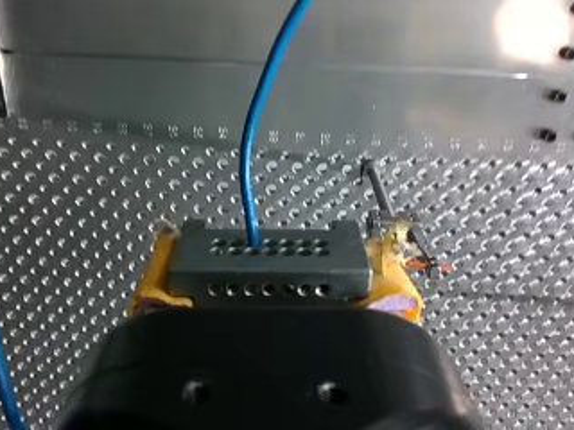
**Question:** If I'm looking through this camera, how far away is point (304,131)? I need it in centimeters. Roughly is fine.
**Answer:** About 44cm

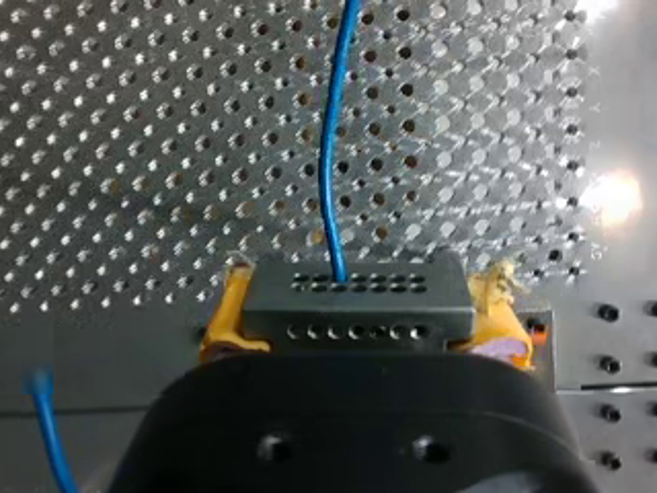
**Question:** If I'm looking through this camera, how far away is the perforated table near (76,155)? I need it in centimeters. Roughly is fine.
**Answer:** About 39cm

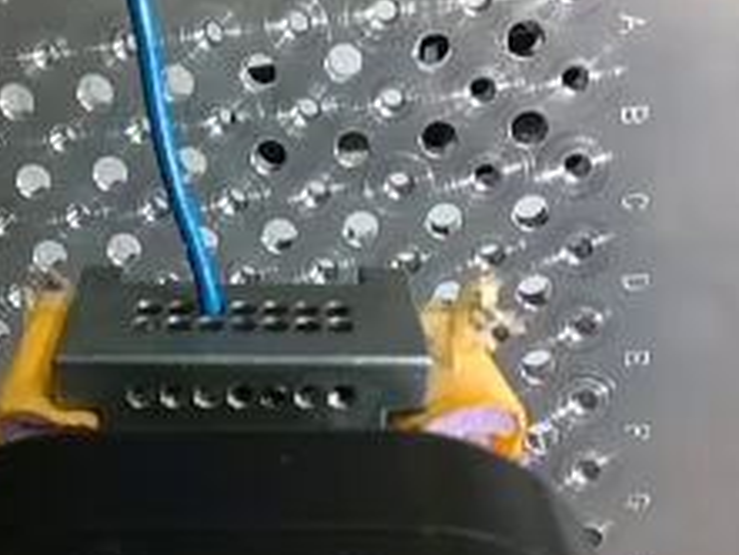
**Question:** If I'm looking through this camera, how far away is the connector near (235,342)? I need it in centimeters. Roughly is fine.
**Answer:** About 11cm

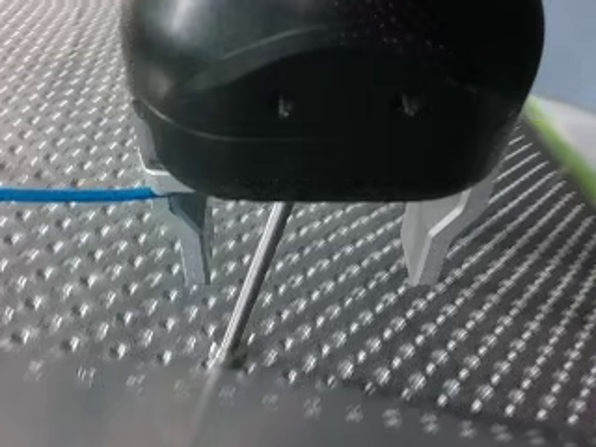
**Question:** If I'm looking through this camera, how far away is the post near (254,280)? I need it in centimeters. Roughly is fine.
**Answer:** About 24cm

